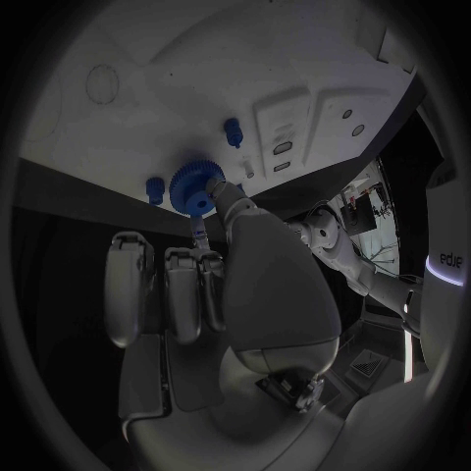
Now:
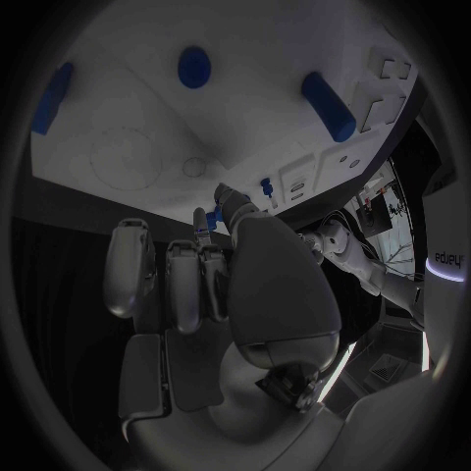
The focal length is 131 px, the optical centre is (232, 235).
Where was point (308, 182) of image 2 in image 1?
[298, 141]
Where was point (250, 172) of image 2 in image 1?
[203, 99]
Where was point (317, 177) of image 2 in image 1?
[310, 137]
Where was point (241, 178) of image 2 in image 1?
[189, 111]
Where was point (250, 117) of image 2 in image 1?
out of view
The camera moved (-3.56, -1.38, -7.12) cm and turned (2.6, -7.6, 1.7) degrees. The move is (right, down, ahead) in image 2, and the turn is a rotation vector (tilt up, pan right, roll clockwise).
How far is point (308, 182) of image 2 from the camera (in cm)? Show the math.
Match in image 1: (298, 141)
Lens distortion: too large to triangulate
Estimated depth ≈ 19.2 cm
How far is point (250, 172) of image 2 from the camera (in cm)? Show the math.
Match in image 1: (203, 99)
Lens distortion: too large to triangulate
Estimated depth ≈ 15.3 cm
